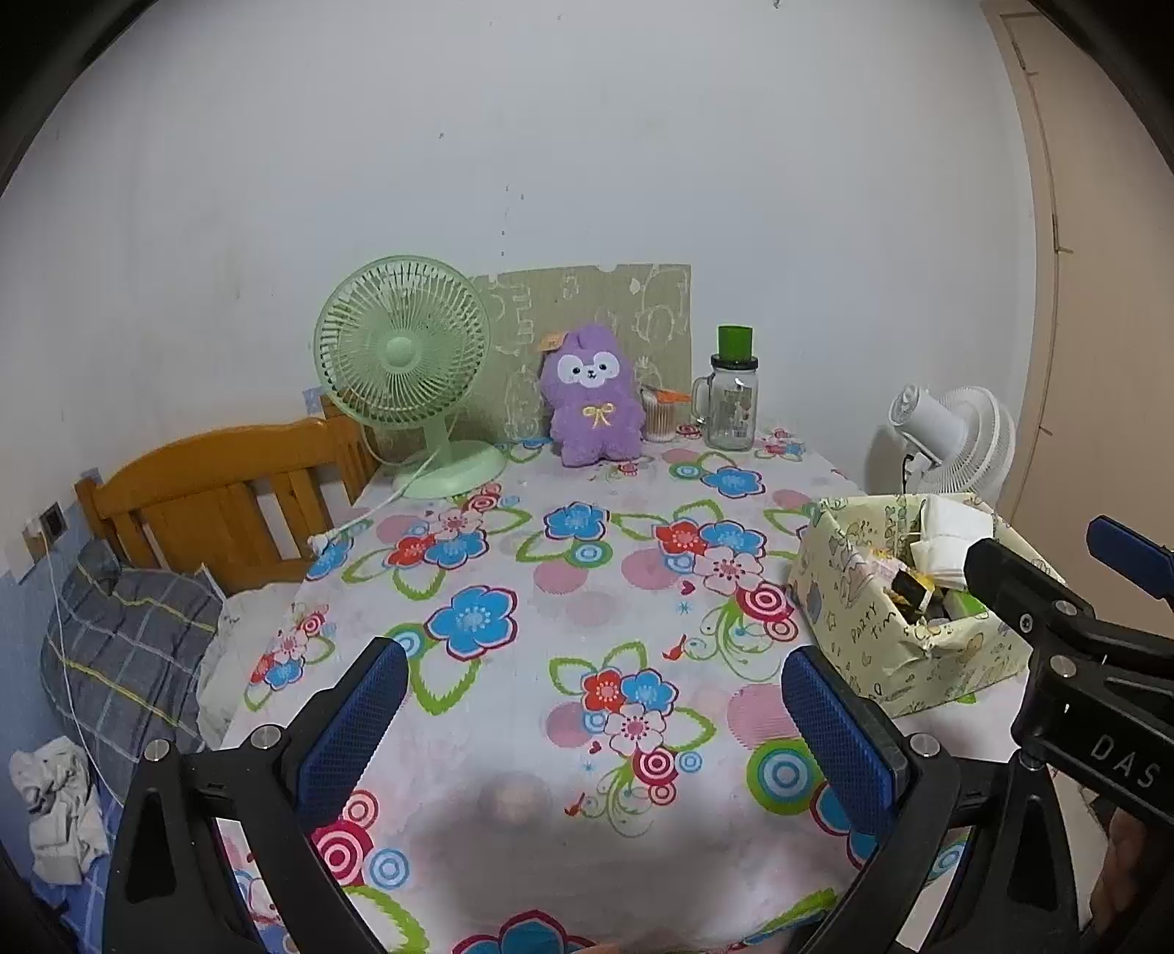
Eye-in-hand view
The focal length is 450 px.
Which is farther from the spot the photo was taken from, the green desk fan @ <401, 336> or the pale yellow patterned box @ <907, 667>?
The farther one is the green desk fan.
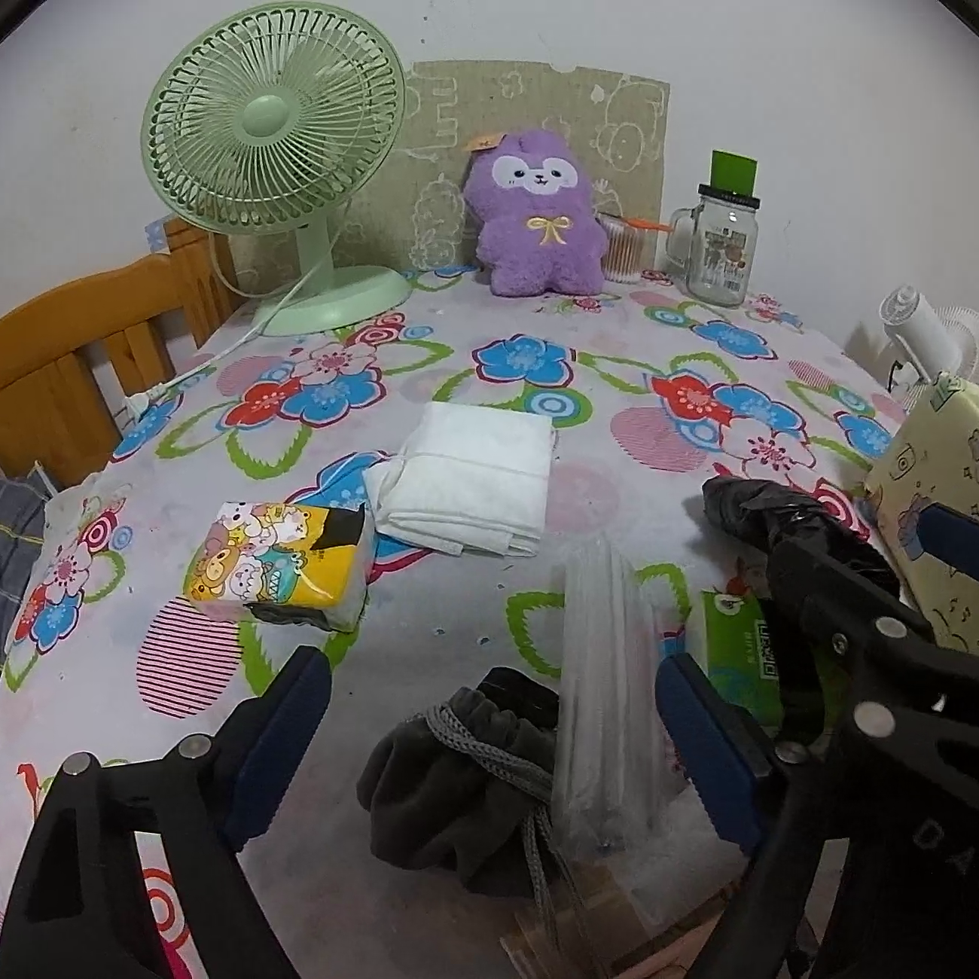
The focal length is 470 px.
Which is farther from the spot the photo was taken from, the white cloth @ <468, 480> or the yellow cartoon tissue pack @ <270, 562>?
The farther one is the white cloth.
